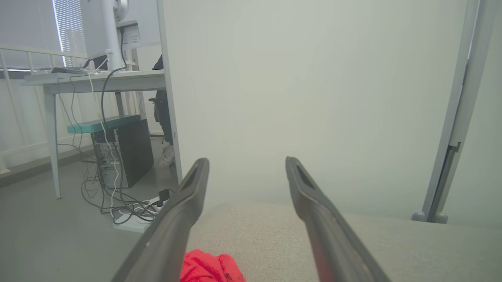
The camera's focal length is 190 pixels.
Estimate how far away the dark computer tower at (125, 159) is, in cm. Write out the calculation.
Physical size ≈ 47.4 cm
Endpoints: (118, 126), (132, 186)
Size in pixels = √((132 - 118)² + (186 - 126)²) = 62 px
Distance = focal length × physical size / size in pixels = 190 × 47.4 / 62 = 145.3 cm
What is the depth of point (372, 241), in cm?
37.1
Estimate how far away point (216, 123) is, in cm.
76.5
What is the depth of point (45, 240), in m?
0.918
